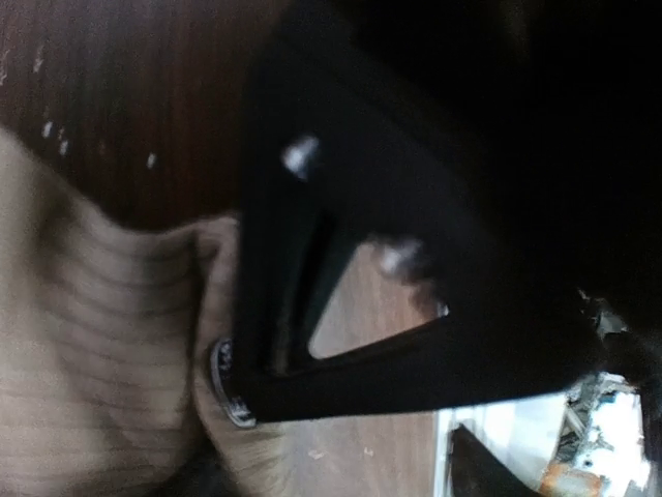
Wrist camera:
From the viewpoint of this photo, point (258, 387) is 0.078 metres away.
The camera is separated from point (227, 364) by 0.085 metres.
From the lens, point (280, 316) is about 0.077 metres away.
